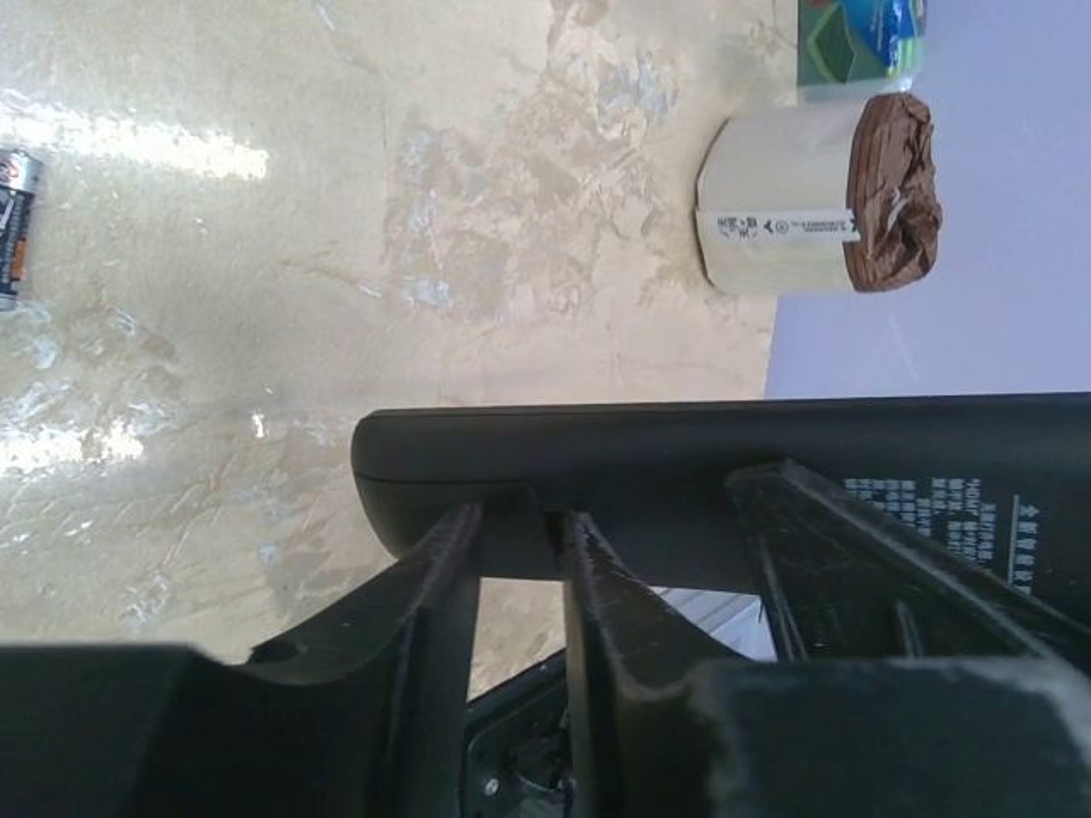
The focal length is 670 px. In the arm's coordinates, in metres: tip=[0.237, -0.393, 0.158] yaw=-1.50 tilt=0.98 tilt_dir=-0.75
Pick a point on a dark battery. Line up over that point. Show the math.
Dark battery: pixel (12, 256)
Spot straight below the gripper: (493, 514)
Gap right in the picture ≈ -0.058 m
Gap up in the picture ≈ 0.058 m
Picture right, in the arm's axes = (cos(yaw), sin(yaw)) = (cos(-1.50), sin(-1.50)) = (0.071, -0.997)
Picture up, in the arm's axes = (-sin(yaw), cos(yaw)) = (0.997, 0.071)
Move = gap right · picture right + gap up · picture up = -0.058 · (0.071, -0.997) + 0.058 · (0.997, 0.071) = (0.054, 0.062) m
New position = tip + move = (0.237, -0.393) + (0.054, 0.062) = (0.291, -0.331) m
Distance to move = √(0.054² + 0.062²) = 0.082 m
Already lined up (within 0.02 m)? 0.082 ≥ 0.02, so no
